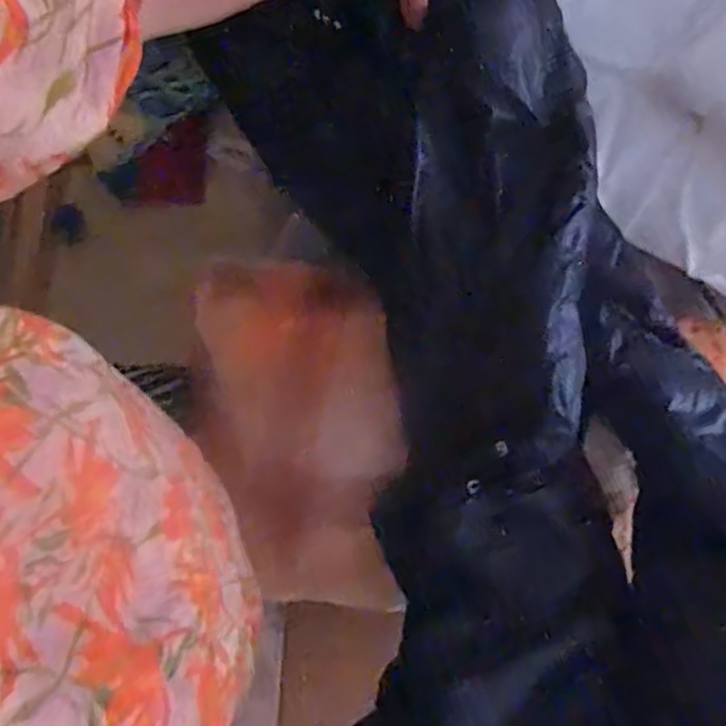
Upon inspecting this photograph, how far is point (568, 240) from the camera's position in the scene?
0.508 m

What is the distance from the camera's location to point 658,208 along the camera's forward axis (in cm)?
63.2

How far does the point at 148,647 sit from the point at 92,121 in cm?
23.2

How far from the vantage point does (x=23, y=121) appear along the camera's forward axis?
9.48 inches

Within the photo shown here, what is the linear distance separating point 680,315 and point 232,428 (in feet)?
1.520

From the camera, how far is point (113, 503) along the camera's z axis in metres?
0.342

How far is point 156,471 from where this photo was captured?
0.383 metres

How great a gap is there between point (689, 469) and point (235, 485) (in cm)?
39.3

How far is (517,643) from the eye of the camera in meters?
0.533

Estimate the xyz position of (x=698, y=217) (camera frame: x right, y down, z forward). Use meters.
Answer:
(0.322, -0.143, 0.625)

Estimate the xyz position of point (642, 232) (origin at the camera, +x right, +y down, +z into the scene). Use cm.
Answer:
(27.5, -13.2, 64.6)

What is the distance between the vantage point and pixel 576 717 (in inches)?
19.49

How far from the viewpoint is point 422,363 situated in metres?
0.630

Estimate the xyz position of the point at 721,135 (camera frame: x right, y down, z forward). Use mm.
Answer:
(325, -208, 577)

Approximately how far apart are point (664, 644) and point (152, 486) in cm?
35.8

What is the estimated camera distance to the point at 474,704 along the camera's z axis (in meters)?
0.515
